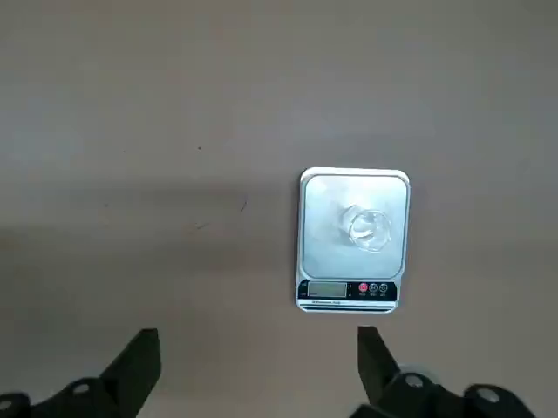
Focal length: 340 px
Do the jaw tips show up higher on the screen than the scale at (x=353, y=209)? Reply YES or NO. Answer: NO.
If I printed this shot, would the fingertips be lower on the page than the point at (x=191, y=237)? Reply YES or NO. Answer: YES.
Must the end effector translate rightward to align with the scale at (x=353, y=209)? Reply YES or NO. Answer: YES.
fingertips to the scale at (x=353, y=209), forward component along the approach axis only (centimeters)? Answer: 29.0 centimeters.
